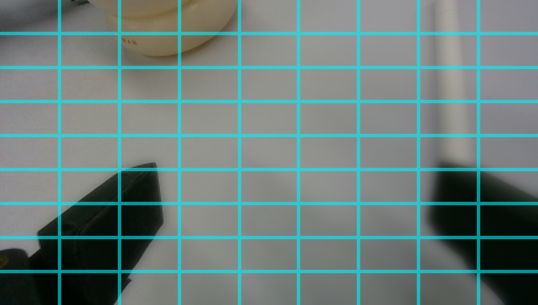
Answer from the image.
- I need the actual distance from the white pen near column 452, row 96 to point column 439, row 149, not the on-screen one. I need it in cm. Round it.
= 3
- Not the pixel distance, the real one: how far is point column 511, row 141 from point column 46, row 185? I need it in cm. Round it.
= 25
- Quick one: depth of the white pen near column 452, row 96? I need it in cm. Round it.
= 14
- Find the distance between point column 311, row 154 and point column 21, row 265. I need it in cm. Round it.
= 12
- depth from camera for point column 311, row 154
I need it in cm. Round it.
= 14
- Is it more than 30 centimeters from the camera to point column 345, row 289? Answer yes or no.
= no
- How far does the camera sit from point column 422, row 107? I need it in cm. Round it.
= 15
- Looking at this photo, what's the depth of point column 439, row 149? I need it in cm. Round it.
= 13
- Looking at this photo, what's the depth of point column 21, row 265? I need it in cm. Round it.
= 5
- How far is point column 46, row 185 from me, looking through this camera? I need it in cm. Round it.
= 16
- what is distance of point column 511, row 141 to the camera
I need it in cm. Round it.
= 13
